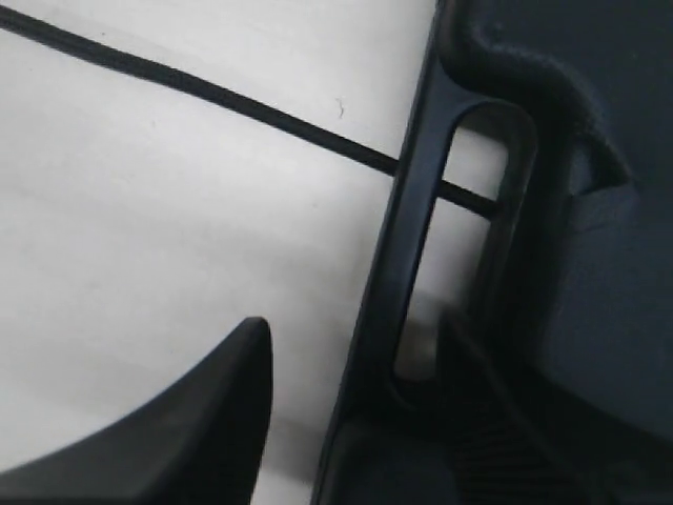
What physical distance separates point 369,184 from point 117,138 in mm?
98

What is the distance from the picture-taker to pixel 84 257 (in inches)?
7.85

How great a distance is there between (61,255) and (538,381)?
17.9cm

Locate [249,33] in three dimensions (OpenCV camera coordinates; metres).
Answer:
(-0.033, -0.076, 0.201)

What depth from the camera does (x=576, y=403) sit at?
0.078m

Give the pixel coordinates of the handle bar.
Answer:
(422, 242)

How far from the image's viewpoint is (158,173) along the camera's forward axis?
0.200m

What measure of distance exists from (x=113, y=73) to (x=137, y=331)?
99 mm

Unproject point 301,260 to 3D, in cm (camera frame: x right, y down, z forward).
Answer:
(-1.3, 1.1, 20.2)

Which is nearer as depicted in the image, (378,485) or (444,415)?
(444,415)

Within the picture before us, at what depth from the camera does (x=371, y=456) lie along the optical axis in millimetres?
149

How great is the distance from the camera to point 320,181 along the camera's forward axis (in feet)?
0.662

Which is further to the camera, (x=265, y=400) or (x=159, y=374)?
(x=159, y=374)

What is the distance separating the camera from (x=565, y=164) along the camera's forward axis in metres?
0.151

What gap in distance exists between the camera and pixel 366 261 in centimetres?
20.3

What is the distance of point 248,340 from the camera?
3.97 inches

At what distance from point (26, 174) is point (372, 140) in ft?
0.435

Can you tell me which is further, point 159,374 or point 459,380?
point 159,374
